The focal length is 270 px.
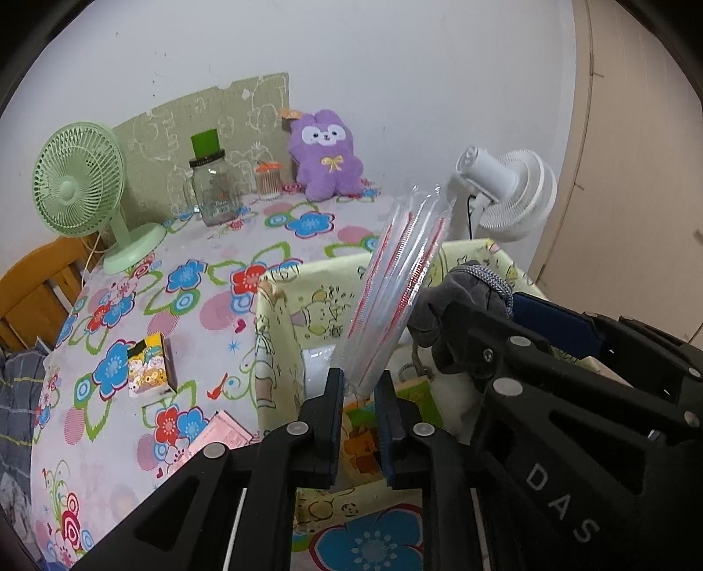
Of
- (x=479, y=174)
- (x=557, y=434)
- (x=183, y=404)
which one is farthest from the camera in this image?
(x=479, y=174)

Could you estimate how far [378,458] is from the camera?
0.146m

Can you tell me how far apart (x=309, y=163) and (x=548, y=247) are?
1.094m

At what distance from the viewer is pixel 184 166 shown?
1.524 feet

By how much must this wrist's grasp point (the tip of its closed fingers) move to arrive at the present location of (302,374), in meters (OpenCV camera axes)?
(-0.043, 0.023, 0.091)

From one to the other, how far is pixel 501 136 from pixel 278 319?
909mm

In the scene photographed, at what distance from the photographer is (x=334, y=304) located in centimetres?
20.8

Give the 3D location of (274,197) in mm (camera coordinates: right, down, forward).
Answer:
(-172, -236, 532)

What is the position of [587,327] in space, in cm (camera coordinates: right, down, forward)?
(10.1, 0.9, 8.5)

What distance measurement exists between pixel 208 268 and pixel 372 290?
1.110 ft

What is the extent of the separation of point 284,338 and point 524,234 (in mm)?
659

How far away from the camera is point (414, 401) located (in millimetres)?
150

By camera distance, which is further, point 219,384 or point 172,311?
point 172,311

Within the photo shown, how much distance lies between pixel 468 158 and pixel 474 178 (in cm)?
5.8

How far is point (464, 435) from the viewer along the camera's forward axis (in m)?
0.172

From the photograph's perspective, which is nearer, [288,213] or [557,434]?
[557,434]

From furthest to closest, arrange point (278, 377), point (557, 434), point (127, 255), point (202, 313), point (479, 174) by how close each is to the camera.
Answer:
point (479, 174) → point (127, 255) → point (202, 313) → point (278, 377) → point (557, 434)

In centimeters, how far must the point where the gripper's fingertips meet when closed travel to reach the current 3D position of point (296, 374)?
8.0

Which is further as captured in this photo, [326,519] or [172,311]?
[172,311]

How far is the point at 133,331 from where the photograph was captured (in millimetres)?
276

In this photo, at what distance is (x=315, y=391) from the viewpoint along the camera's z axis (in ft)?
0.711

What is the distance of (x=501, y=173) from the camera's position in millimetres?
551

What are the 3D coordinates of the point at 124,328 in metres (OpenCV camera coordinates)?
(-0.327, 0.031, 0.280)

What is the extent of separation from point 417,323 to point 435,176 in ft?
2.393

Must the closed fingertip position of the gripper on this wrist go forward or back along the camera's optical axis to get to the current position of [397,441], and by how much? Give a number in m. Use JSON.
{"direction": "back", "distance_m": 0.058}

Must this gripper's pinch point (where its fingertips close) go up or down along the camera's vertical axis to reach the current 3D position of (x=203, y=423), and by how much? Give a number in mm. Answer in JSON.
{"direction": "down", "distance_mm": 70}

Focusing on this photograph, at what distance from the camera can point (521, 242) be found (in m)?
1.009
